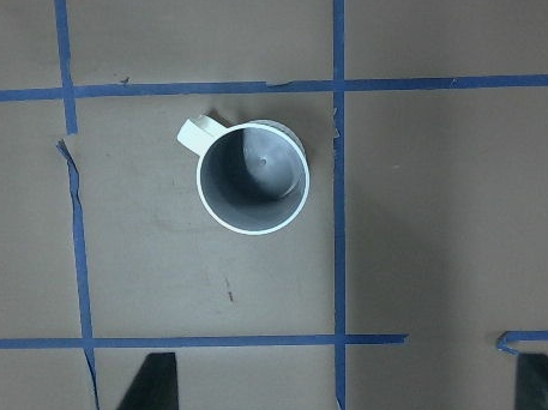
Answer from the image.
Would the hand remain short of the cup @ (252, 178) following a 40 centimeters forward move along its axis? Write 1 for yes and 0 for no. 0
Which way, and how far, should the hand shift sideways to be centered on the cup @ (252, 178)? 5.4 centimeters left
